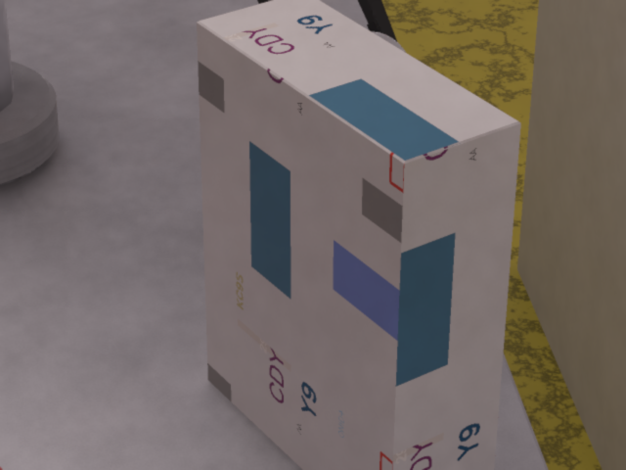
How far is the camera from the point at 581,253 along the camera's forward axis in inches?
73.73

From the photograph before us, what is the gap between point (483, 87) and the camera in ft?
8.493

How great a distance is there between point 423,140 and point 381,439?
144 millimetres

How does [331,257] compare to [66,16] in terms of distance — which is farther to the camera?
[66,16]

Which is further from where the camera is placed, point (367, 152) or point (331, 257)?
point (331, 257)

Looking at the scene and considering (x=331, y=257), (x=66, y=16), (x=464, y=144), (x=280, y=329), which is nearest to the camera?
(x=464, y=144)

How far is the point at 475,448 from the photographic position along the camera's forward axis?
79.8 cm

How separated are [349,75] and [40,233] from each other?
1.090 ft

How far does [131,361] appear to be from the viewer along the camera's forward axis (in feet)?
3.011

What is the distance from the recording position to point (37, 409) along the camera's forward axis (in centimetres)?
88.3

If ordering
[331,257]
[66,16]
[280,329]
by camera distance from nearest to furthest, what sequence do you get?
[331,257]
[280,329]
[66,16]

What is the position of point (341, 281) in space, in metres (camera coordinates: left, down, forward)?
(-0.012, 0.020, 0.757)

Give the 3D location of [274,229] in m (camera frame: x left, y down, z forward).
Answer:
(0.017, -0.002, 0.794)

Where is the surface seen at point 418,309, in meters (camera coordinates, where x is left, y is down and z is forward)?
(-0.044, 0.031, 0.731)

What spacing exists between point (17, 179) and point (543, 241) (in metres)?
1.058

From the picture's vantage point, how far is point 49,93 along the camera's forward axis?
3.605 feet

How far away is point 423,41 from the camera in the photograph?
8.921 feet

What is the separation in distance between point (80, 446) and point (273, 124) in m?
0.202

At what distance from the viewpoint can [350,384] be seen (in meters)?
0.778

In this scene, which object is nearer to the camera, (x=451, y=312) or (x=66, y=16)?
(x=451, y=312)

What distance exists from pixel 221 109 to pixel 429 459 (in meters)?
0.184

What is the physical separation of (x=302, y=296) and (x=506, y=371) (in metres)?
0.167

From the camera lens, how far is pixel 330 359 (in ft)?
2.582
